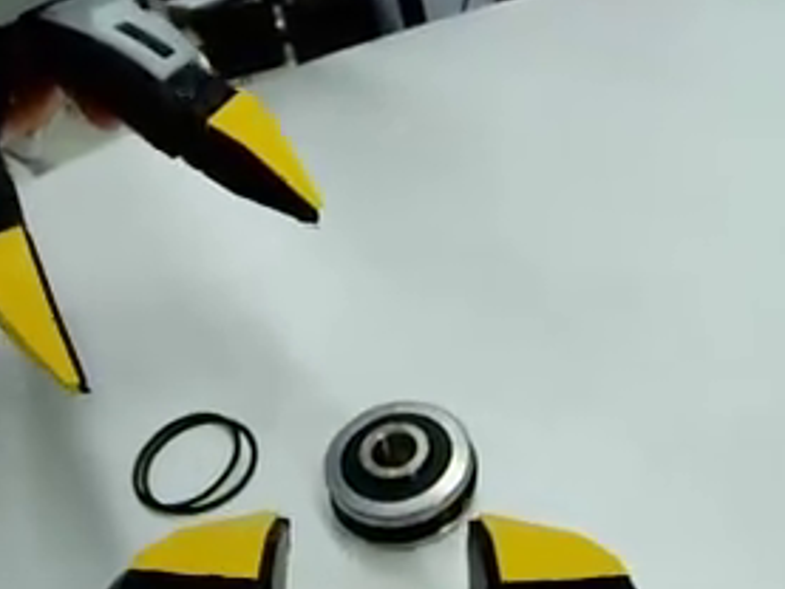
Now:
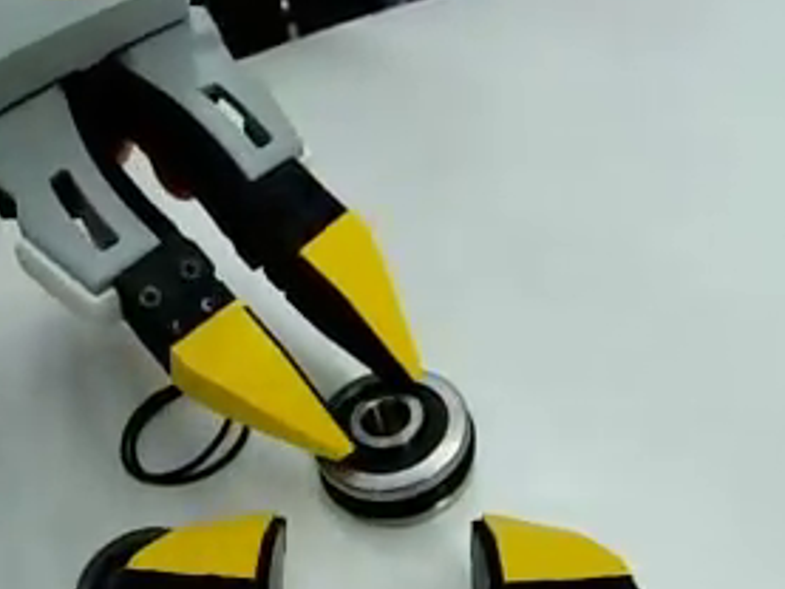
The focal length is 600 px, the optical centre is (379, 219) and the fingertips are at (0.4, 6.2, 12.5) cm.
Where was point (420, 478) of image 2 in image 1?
[425, 506]
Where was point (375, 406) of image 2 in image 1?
[383, 437]
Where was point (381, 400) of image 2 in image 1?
[388, 432]
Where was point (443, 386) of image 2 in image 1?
[446, 418]
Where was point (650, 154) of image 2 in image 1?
[642, 184]
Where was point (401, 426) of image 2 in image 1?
[407, 457]
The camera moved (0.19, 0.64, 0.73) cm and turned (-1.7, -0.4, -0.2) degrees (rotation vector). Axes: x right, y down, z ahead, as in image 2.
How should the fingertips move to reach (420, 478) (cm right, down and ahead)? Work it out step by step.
In image 1: (425, 506)
Lens distortion: too large to triangulate
Estimated depth ≈ 13.4 cm
Right of the camera ≈ 1.0 cm
Down from the camera ≈ 6.2 cm
From the fingertips = (right, down, depth) − fingertips = (1.0, 6.2, 13.4) − (0.4, 6.2, 12.5) = (0.6, 0.0, 0.9) cm
Between the fingers? maybe
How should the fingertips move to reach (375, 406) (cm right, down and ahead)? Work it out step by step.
In image 1: (383, 437)
Lens distortion: too large to triangulate
Estimated depth ≈ 15.3 cm
Right of the camera = (x − centre x) × depth ÷ focal length = (375 − 379) × 15.3 ÷ 600 = -0.1 cm
Down from the camera = (y − centre y) × depth ÷ focal length = (406 − 219) × 15.3 ÷ 600 = 4.8 cm
From the fingertips = (right, down, depth) − fingertips = (-0.1, 4.8, 15.3) − (0.4, 6.2, 12.5) = (-0.5, -1.4, 2.8) cm
Between the fingers? no
